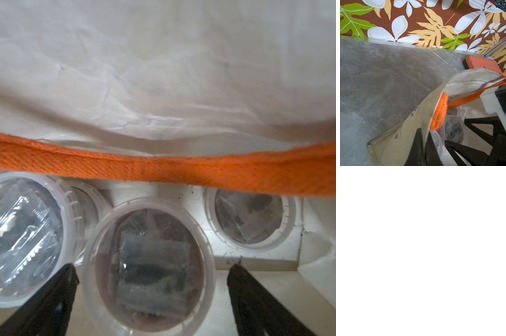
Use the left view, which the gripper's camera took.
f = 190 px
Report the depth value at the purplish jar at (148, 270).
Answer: ~9.8 centimeters
